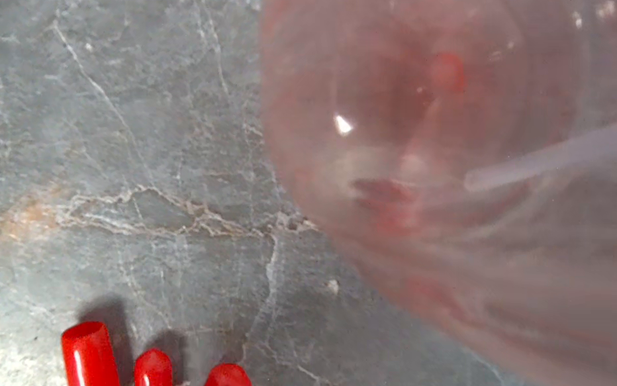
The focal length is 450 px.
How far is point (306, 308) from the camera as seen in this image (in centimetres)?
11.5

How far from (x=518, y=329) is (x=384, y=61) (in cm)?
7.3

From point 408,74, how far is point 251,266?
57mm

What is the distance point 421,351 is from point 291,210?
0.159 feet

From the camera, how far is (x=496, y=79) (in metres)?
0.115

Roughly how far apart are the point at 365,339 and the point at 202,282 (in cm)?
4.4

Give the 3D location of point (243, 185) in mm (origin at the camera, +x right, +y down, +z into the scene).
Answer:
(-17, -2, 109)

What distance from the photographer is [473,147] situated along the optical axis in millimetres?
115

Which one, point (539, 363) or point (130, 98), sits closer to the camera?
point (130, 98)

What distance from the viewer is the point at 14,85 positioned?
0.313 ft

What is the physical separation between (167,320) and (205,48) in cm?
6.4

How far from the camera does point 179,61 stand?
0.338 feet

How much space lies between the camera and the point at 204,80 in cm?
10.5

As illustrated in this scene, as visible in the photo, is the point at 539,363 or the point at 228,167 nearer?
the point at 228,167

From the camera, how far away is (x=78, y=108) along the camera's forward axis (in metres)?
0.099

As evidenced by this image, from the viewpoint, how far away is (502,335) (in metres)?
0.126

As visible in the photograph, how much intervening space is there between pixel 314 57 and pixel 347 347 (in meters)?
0.068

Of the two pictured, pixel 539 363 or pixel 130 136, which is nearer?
pixel 130 136

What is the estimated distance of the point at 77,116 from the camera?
99 millimetres

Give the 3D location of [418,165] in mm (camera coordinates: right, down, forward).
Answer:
(25, -6, 114)

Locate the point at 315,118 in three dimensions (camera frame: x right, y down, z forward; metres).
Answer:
(0.001, -0.017, 0.110)
